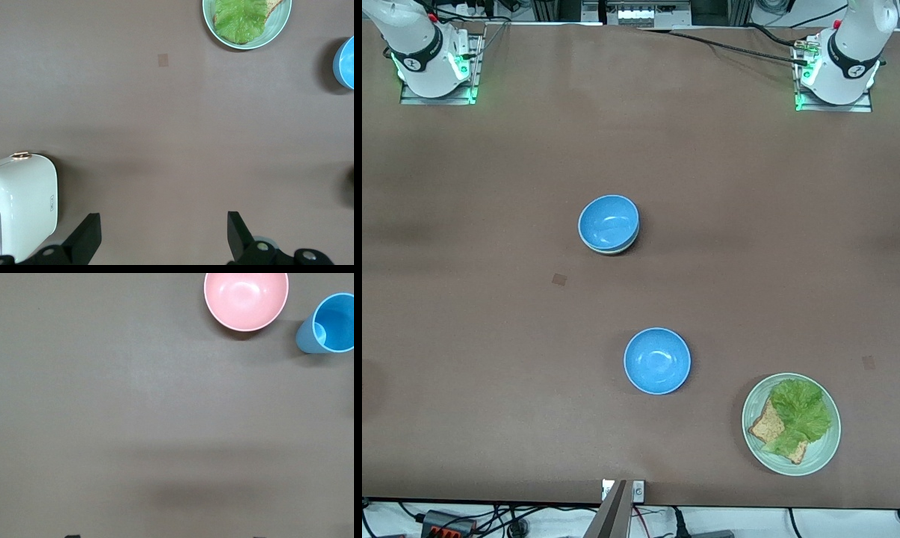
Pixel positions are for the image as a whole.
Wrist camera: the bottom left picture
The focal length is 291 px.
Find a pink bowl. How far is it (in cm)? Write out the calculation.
Position in the image: (246, 291)
Edge pixels: (204, 294), (287, 294)
Size in pixels = 287 - 204 = 83 px
Physical size ≈ 13.4 cm
Distance = focal length · physical size / size in pixels = 291 · 13.4 / 83 = 47.0 cm
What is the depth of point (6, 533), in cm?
57.8
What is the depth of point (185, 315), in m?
0.519
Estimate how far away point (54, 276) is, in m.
0.511
